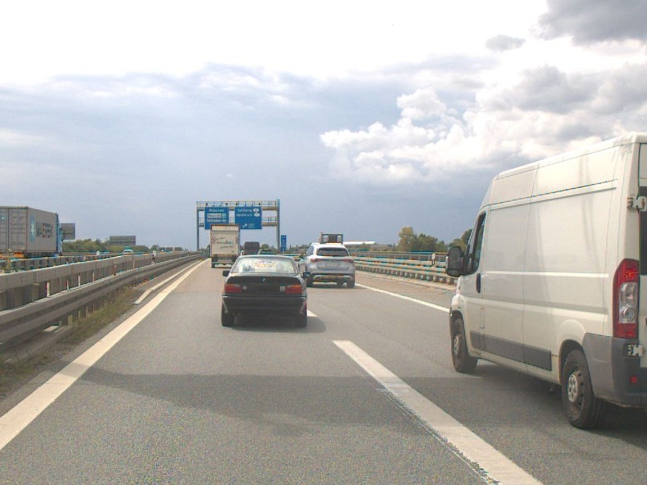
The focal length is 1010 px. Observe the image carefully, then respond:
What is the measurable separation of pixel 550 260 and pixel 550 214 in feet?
1.46

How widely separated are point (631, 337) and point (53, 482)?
4455 mm

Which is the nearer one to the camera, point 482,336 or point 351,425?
point 351,425

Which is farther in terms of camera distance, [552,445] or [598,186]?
[598,186]

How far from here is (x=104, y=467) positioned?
22.5ft

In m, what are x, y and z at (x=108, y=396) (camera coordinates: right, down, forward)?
(-2.21, 1.51, 10.26)

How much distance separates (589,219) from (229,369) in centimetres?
554

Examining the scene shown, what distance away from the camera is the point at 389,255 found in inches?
2415

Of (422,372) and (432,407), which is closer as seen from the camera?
(432,407)

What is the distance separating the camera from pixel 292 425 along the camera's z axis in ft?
28.5

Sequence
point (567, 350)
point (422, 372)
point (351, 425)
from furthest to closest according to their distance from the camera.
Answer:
point (422, 372) > point (567, 350) > point (351, 425)

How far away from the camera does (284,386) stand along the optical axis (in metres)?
11.3

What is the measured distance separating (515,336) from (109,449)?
15.9ft

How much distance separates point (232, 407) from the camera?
31.3ft

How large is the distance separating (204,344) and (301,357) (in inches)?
92.2

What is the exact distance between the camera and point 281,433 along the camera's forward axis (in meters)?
8.37

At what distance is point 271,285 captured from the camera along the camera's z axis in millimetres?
18020

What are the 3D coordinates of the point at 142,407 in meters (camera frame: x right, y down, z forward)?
(-1.74, 1.52, 9.63)

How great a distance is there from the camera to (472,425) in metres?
9.01

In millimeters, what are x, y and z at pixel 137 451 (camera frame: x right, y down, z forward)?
(-1389, 1492, 7488)

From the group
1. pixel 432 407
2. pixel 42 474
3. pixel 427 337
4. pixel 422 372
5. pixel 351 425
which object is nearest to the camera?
pixel 42 474

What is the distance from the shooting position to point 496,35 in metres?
15.3

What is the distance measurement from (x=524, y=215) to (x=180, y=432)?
4444mm
